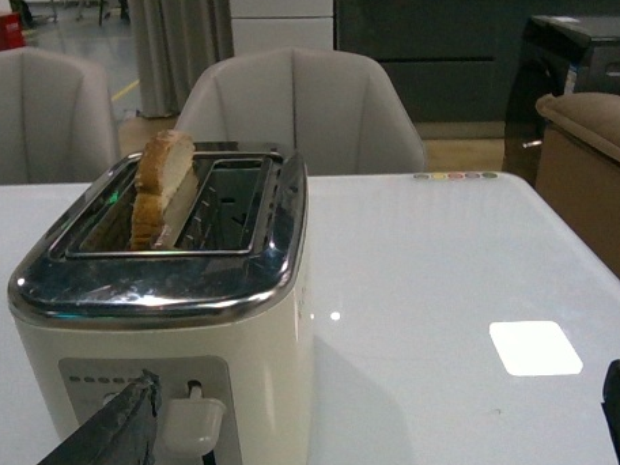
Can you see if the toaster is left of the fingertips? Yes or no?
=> Yes.
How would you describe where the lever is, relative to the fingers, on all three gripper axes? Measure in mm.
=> 65 millimetres left, 124 millimetres down, 105 millimetres forward.
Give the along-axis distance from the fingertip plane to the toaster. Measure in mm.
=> About 125 millimetres.
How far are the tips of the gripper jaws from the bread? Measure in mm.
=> About 258 millimetres.
